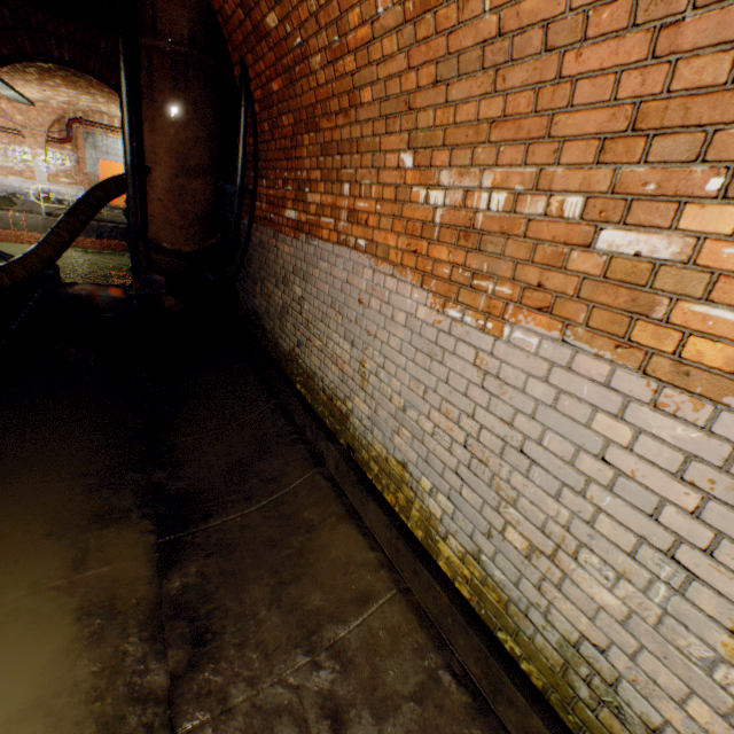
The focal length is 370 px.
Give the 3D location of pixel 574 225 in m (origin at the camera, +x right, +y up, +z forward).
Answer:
(0.80, 0.55, 1.42)

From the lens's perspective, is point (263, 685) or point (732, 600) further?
point (263, 685)

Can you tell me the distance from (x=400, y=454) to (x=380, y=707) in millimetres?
1342

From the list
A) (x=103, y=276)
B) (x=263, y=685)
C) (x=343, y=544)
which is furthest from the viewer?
(x=103, y=276)

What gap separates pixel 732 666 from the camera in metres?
1.14

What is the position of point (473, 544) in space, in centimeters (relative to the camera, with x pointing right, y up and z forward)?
(59, -98, 204)

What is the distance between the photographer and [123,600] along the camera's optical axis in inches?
97.1

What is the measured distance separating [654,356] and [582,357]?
0.24m

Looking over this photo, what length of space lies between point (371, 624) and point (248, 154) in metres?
5.37

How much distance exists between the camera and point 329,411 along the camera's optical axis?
3488mm

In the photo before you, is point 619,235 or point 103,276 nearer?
point 619,235

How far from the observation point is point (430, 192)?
2061 millimetres

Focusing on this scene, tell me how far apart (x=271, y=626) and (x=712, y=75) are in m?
3.17

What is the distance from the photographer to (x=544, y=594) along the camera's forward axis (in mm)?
1681

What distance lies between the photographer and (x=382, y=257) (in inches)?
100

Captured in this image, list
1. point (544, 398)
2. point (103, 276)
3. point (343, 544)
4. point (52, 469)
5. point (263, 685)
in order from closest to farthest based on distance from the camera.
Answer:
point (544, 398), point (263, 685), point (343, 544), point (52, 469), point (103, 276)

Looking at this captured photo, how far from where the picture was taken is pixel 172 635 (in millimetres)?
2213

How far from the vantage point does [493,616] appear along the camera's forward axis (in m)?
1.95

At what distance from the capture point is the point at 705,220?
1.09 meters

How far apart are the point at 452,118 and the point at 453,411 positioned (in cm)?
151

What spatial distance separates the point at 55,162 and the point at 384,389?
23.0 m

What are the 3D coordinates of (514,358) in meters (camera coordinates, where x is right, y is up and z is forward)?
(0.69, 0.04, 1.72)

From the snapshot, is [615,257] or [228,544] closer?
[615,257]
